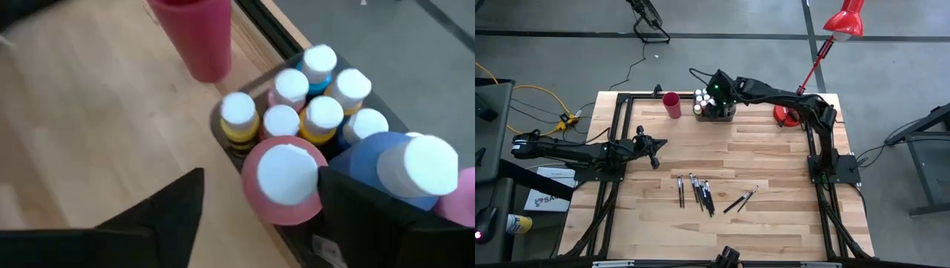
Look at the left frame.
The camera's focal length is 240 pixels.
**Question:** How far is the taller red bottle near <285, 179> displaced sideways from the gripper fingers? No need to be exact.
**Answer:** 1 centimeter right

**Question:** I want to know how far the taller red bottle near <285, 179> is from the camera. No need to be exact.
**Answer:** 11 centimeters

